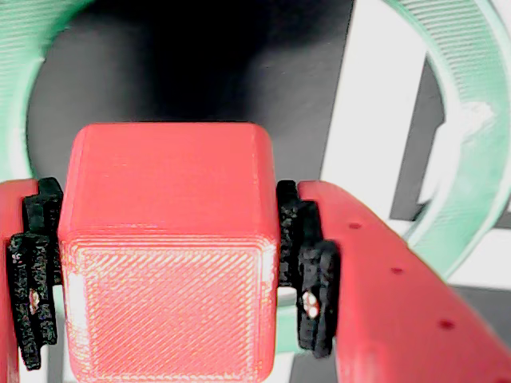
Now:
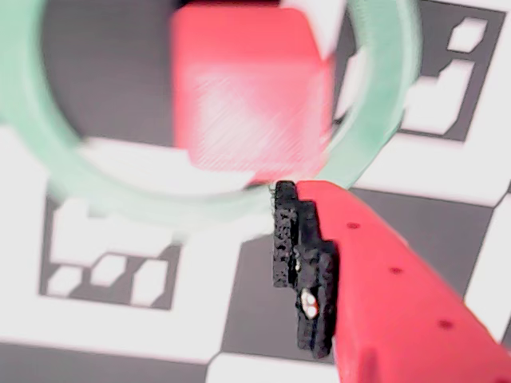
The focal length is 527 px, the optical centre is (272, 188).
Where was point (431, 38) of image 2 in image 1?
out of view
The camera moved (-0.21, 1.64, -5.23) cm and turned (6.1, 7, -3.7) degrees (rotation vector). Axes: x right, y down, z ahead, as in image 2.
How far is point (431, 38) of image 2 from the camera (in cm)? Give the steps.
Same point in image 1: out of view, so can't triangulate
Depth by eye ≈ 11.8 cm
